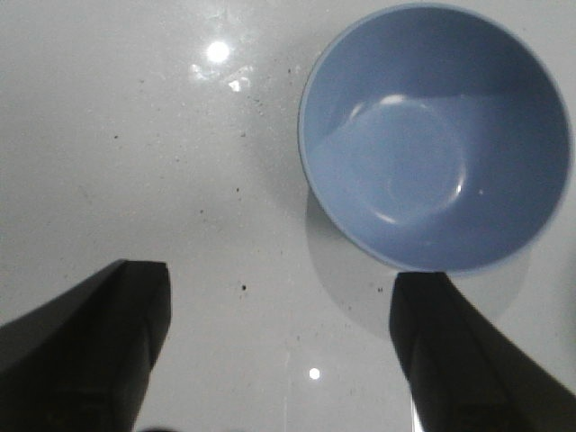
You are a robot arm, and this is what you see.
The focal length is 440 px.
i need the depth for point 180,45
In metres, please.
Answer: 0.280 meters
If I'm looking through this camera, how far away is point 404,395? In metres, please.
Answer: 0.245 meters
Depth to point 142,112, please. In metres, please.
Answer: 0.270 meters
